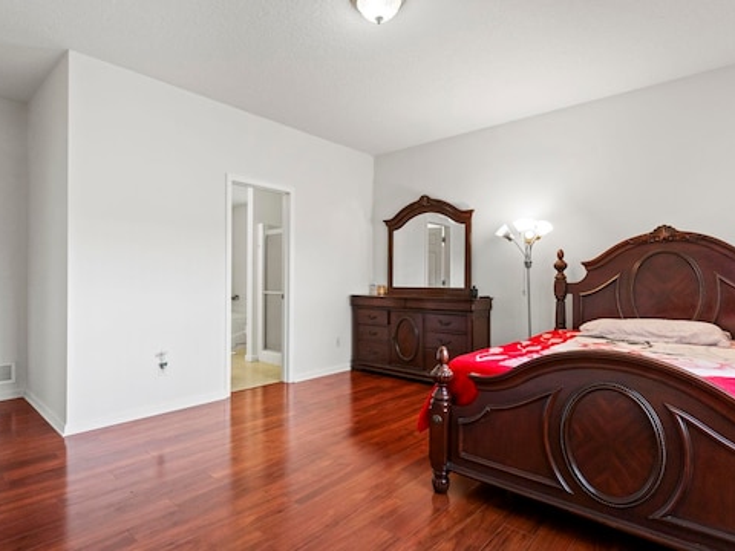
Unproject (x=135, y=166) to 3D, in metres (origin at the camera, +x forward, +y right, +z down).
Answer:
(3.39, -1.82, -0.86)

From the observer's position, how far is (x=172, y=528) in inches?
76.3

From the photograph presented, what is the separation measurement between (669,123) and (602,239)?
3.40ft

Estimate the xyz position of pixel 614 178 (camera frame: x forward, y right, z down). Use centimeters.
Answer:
(399, 215, -85)

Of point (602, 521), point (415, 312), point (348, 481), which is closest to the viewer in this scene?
point (602, 521)

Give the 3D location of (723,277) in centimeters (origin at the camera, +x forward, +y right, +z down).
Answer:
(335, 257, 2)

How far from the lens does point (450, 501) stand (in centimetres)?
227

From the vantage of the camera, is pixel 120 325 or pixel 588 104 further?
pixel 588 104

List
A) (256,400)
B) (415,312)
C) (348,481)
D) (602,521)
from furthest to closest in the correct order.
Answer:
(415,312)
(256,400)
(348,481)
(602,521)

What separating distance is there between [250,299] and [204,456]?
10.7ft

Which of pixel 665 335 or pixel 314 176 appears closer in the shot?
pixel 665 335

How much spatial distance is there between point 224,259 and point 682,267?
3.74 m

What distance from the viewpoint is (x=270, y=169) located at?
14.6ft

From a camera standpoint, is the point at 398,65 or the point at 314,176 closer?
the point at 398,65

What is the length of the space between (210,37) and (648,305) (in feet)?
12.5

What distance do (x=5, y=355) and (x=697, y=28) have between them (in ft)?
19.2

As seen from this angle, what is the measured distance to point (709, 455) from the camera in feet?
5.66

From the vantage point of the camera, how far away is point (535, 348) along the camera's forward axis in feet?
9.28

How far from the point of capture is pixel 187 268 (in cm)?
373

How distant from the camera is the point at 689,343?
3.09 metres

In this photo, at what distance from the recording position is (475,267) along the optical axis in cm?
487

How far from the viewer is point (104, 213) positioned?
3216 mm

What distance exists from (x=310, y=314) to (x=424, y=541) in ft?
10.5
